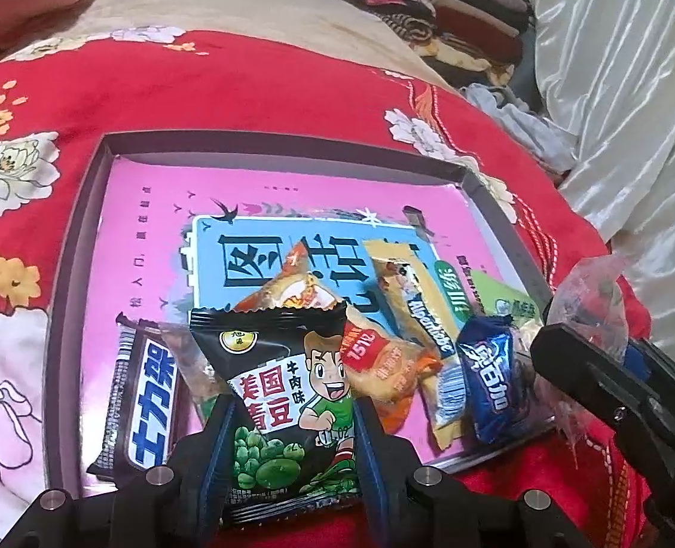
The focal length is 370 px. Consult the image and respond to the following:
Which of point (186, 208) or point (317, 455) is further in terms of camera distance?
point (186, 208)

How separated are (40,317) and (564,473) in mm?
314

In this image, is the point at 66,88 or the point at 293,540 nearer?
the point at 293,540

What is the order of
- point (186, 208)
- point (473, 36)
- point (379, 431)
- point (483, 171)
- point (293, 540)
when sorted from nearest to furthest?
point (379, 431) < point (293, 540) < point (186, 208) < point (483, 171) < point (473, 36)

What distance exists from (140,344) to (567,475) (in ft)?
0.853

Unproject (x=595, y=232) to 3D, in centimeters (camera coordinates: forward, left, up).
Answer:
(41.2, -35.3, 6.6)

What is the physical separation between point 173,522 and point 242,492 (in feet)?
0.128

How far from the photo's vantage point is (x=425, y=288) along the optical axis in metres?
0.188

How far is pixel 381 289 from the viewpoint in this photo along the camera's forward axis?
20.2cm

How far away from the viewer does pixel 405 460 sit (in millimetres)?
83

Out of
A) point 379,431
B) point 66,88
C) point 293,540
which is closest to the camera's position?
point 379,431

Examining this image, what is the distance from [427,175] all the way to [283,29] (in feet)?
1.759

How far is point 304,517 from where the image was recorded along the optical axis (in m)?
0.122

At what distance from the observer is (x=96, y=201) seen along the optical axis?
0.179 m

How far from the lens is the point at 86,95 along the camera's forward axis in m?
0.260

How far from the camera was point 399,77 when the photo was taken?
550mm

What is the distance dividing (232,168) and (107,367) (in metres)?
0.162

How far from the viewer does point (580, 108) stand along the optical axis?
130.6 cm

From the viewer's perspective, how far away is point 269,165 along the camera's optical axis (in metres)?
0.259

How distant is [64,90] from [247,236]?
0.270m

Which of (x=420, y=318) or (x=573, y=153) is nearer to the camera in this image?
(x=420, y=318)

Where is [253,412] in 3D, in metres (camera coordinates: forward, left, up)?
(0.097, 0.023, -0.039)

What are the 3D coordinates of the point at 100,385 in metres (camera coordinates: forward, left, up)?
(0.132, 0.103, -0.047)
